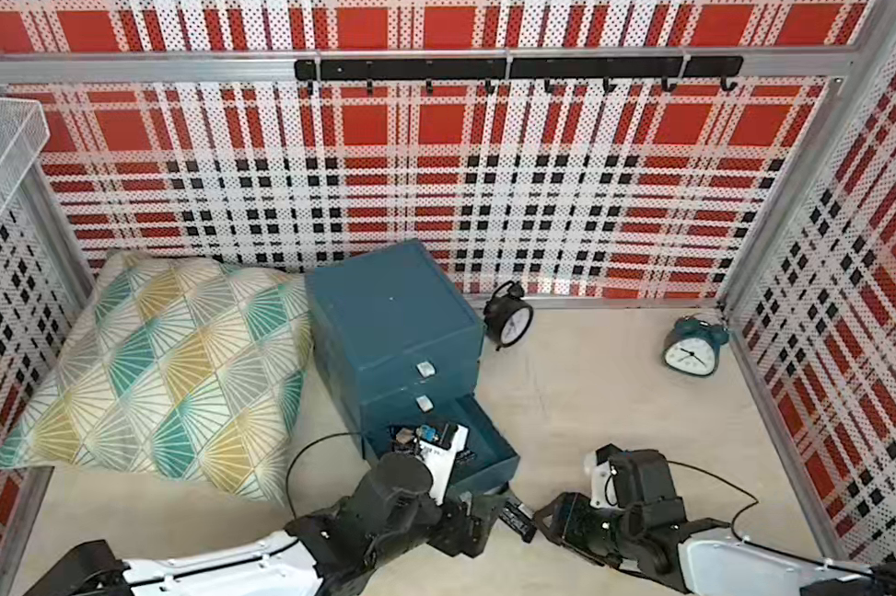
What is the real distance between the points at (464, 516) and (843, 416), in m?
0.645
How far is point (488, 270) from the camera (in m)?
1.274
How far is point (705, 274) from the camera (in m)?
1.237
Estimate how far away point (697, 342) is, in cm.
109.7
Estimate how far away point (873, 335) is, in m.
0.924
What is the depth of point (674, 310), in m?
1.255
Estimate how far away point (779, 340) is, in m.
1.150
